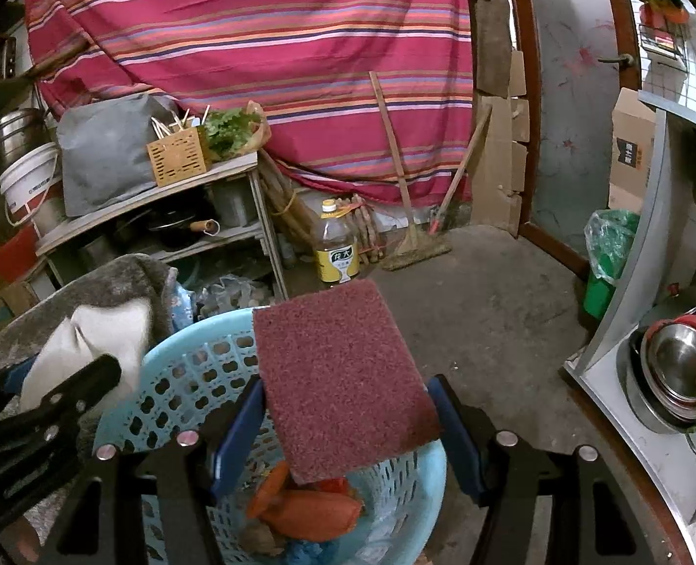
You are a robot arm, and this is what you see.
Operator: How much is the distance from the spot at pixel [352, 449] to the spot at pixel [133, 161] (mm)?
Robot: Approx. 903 millimeters.
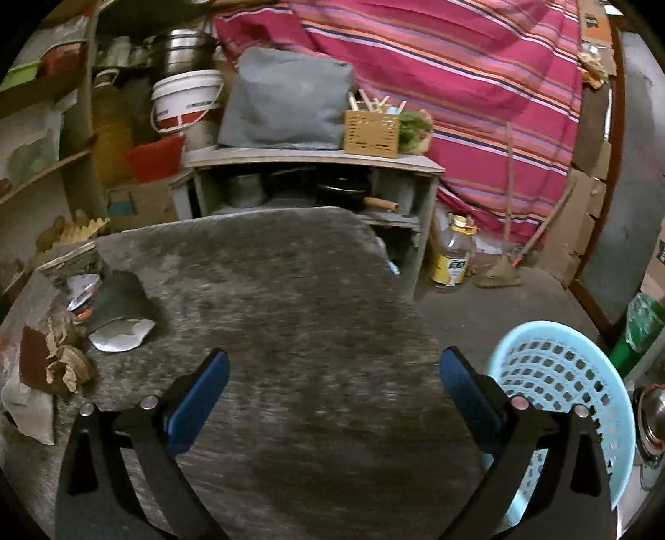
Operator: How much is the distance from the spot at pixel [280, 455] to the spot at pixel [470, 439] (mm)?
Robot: Approx. 132 millimeters.
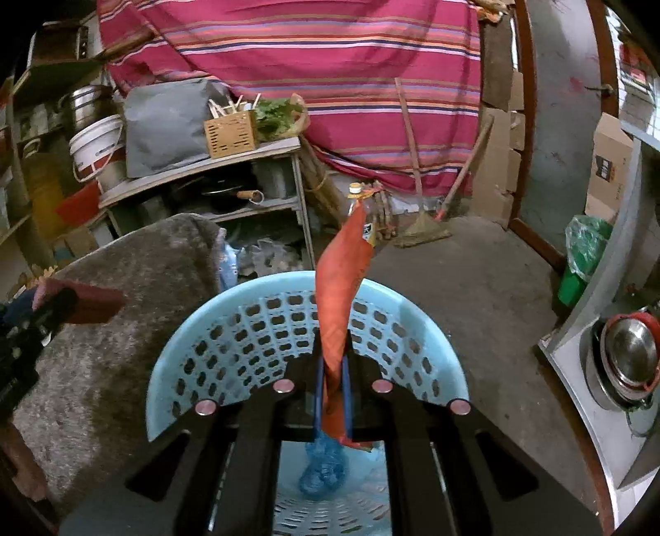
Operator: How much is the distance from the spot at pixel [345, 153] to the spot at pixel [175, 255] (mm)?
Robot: Approx. 973 millimeters.
